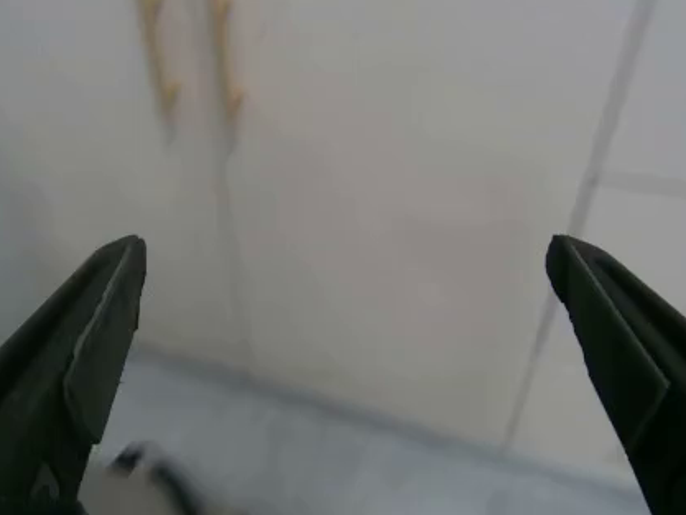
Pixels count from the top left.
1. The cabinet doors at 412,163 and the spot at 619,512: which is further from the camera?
The spot at 619,512.
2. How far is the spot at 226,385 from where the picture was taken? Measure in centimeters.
97.1 centimeters.
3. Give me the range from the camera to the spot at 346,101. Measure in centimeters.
55.0 centimeters.
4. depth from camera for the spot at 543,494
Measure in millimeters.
833 millimeters.
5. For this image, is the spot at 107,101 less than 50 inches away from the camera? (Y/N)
Y.
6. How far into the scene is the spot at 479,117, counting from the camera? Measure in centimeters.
52.2 centimeters.
